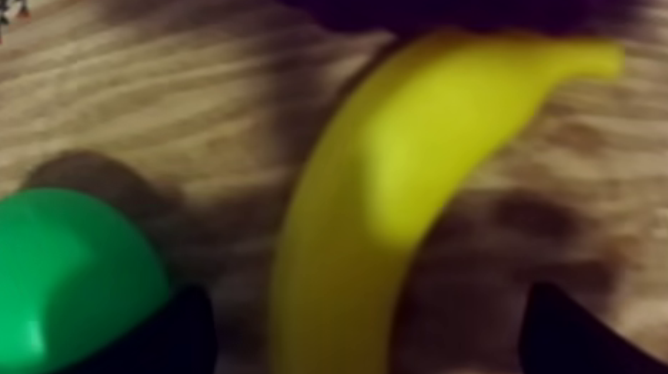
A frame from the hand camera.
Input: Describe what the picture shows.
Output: A blurry close-up shows a yellow banana and a rounded green object on a wood-grain surface, with a dark purple object at the top and dark gripper fingers at the bottom.
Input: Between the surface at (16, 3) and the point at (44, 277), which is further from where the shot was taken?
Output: the surface at (16, 3)
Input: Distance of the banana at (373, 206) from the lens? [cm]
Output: approximately 11.5 cm
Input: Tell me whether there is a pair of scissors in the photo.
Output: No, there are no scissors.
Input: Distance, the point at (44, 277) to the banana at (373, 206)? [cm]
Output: approximately 7.4 cm
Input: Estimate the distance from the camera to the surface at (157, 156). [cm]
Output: approximately 15.4 cm
